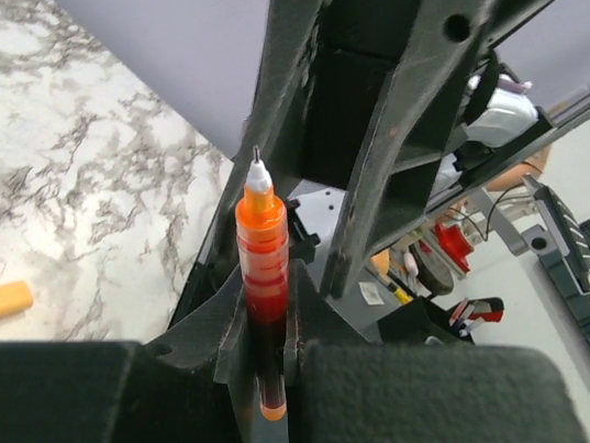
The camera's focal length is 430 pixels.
distance from camera to point 40,322? I need it in cm.
36.2
Distance of point 40,322 relative to point 79,32? I need it in cm.
46.4
farther from camera: point 79,32 or point 418,373?
point 79,32
